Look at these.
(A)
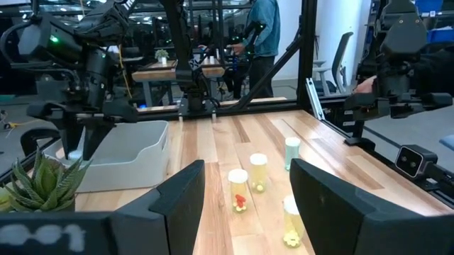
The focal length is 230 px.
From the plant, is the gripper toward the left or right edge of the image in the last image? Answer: Right.
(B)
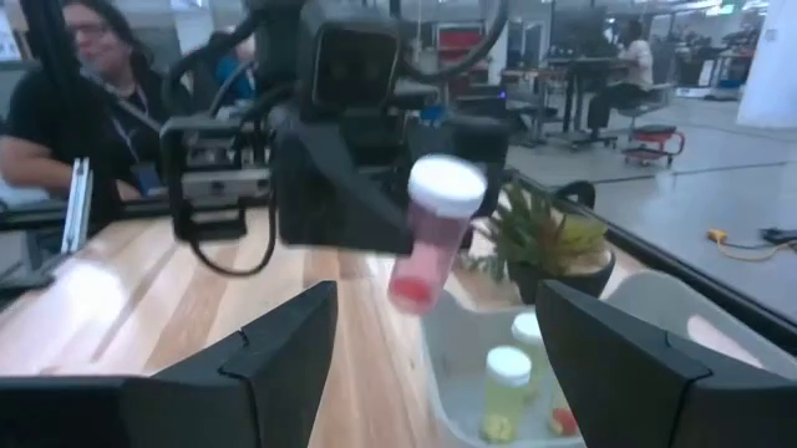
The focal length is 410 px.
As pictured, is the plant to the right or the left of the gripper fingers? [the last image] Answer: Right.
